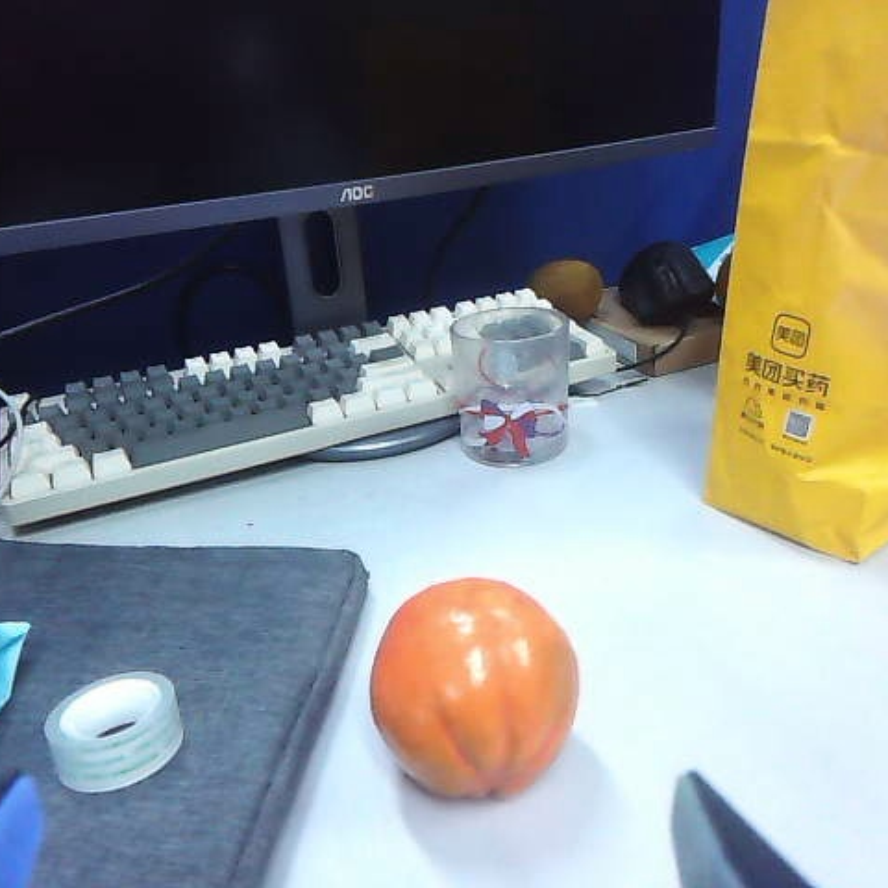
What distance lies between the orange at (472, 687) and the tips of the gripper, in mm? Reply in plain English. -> The straight-line distance between the gripper tips and the orange at (472, 687) is 189 mm.
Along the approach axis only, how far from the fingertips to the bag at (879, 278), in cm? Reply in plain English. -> Measured along the approach axis, the fingertips are short of the bag at (879, 278) by 30.0 cm.
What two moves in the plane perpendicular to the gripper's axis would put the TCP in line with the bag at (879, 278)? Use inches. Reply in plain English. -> In the gripper frame, pointing the fingers straight at the bag at (879, 278) calls for a shift of 8.0 in right and 1.4 in down.
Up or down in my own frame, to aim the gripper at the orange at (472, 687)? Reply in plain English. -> For pointing at the orange at (472, 687), the required vertical shift in gripper coordinates is down.
